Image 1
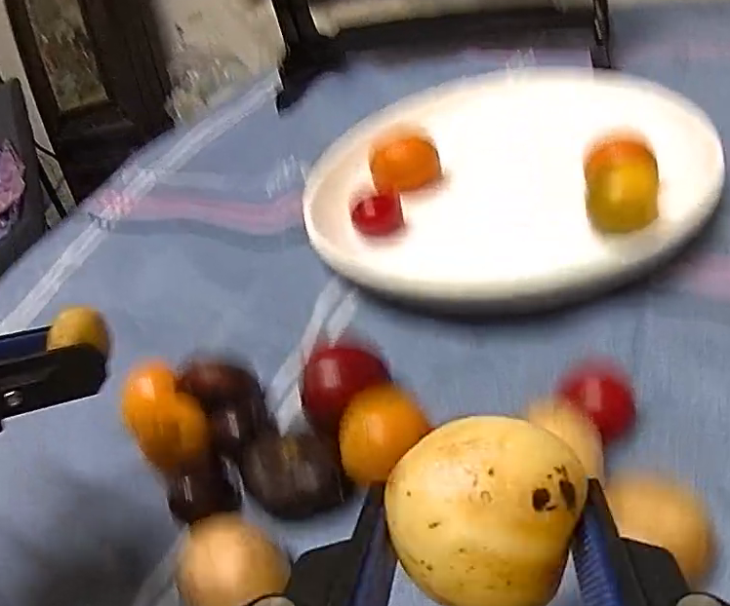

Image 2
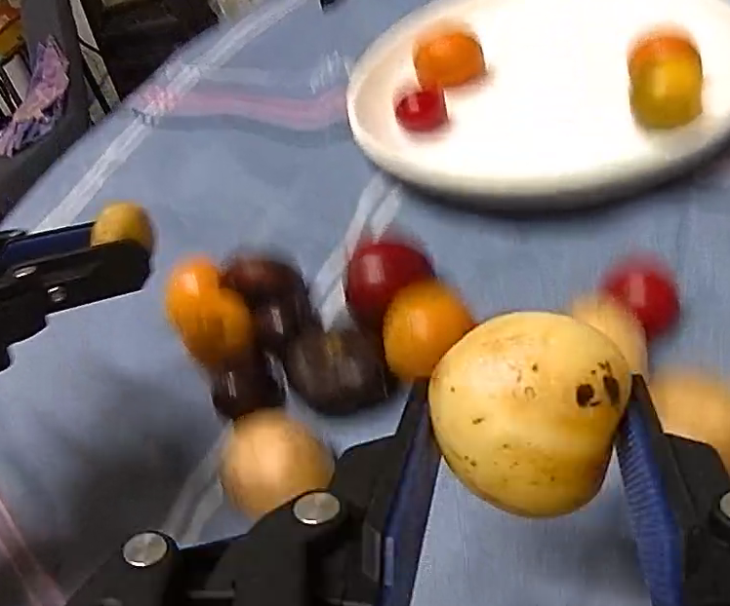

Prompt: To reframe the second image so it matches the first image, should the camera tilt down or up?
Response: up

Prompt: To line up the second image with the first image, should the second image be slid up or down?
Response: down

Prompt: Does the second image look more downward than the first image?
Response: yes

